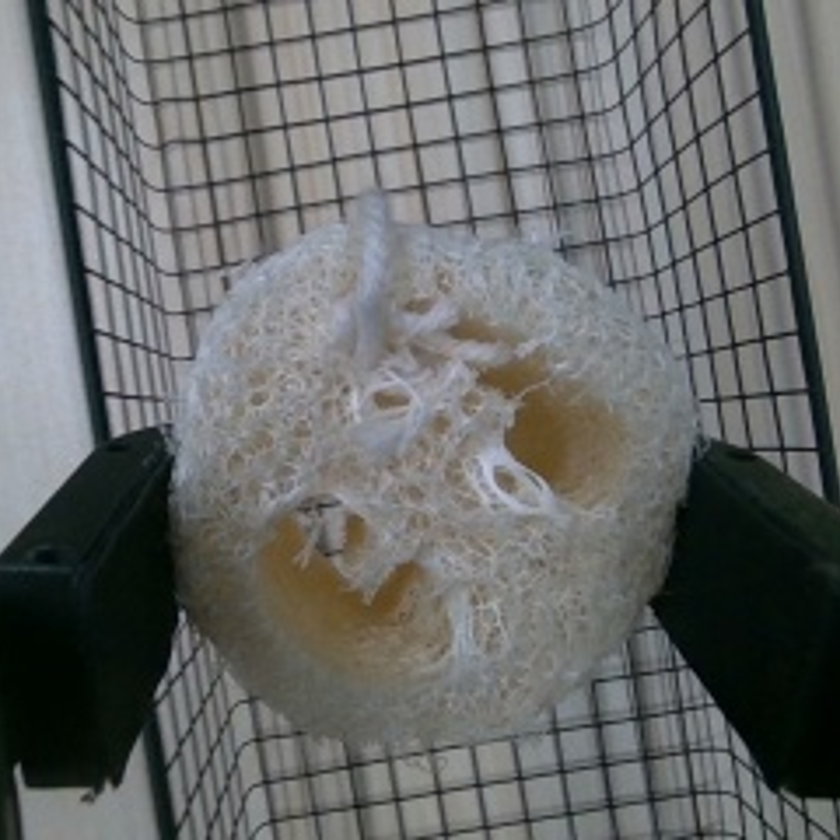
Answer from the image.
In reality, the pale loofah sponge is 2 inches wide.
